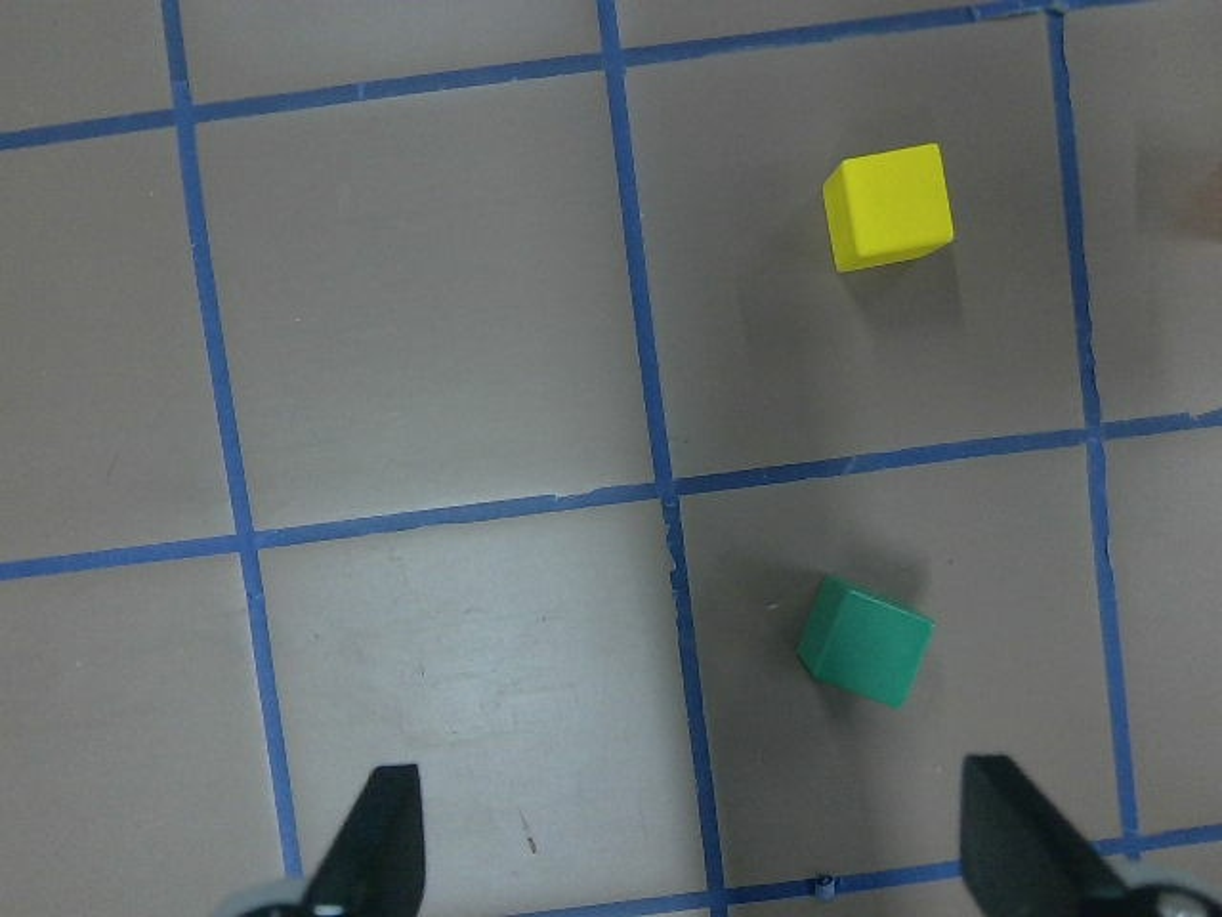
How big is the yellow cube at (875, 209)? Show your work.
True size ≈ 6.3 cm
Endpoints: (826, 219), (948, 196)
Size in pixels = sqrt((948 - 826)^2 + (219 - 196)^2) = 124 px
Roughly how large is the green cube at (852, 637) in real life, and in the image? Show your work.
True size ≈ 6.1 cm
Endpoints: (809, 621), (920, 663)
Size in pixels = sqrt((920 - 809)^2 + (663 - 621)^2) = 119 px
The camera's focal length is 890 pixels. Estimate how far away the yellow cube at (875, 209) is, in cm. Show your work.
Distance from the camera = focal length * true size / size in pixels = 890 * 6.3 / 124 = 45.2 cm
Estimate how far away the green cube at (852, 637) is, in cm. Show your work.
Distance from the camera = focal length * true size / size in pixels = 890 * 6.1 / 119 = 45.6 cm
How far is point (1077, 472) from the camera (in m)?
0.500
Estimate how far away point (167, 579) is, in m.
0.503
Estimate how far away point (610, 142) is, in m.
0.491
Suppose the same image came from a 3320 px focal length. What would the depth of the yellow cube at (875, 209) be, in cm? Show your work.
Distance from the camera = focal length * true size / size in pixels = 3320 * 6.3 / 124 = 168.7 cm
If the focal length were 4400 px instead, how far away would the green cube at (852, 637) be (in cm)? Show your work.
Distance from the camera = focal length * true size / size in pixels = 4400 * 6.1 / 119 = 225.5 cm
